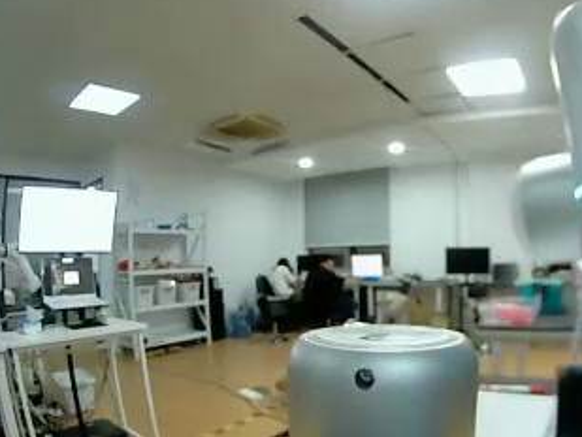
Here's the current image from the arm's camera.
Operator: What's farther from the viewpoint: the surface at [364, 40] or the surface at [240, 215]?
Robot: The surface at [240, 215].
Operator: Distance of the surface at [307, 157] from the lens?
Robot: Approx. 5.40 meters.
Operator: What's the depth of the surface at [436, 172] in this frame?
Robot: Approx. 5.11 meters.
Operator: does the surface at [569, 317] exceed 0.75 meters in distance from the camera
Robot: Yes.
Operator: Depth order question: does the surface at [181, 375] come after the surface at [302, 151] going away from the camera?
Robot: No.
